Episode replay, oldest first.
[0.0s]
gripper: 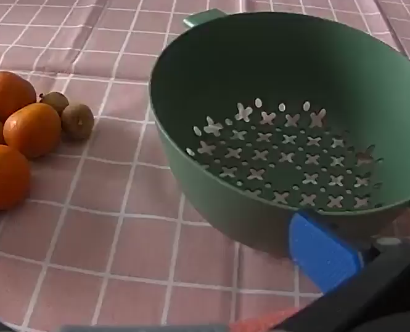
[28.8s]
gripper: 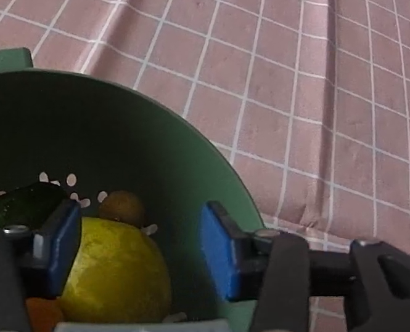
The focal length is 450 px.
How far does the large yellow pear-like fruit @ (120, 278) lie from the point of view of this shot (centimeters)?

19.6cm

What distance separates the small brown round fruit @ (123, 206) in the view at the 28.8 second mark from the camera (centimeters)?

24.4cm

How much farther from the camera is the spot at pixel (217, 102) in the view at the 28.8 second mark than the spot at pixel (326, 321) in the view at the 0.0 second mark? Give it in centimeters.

26.6cm

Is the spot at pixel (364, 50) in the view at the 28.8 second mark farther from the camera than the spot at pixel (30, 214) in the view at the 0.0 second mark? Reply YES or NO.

YES

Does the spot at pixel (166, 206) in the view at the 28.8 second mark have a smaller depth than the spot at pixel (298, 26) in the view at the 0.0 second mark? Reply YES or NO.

YES

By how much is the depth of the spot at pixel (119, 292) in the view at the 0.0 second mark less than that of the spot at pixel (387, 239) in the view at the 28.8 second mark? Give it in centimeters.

5.3cm

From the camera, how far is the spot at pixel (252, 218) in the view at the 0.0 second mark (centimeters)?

23.9cm

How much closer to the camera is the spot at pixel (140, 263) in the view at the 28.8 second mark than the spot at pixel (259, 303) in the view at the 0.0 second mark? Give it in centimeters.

6.6cm

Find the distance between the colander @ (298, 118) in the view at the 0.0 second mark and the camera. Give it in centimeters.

38.5cm

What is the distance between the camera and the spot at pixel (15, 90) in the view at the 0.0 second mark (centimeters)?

33.6cm

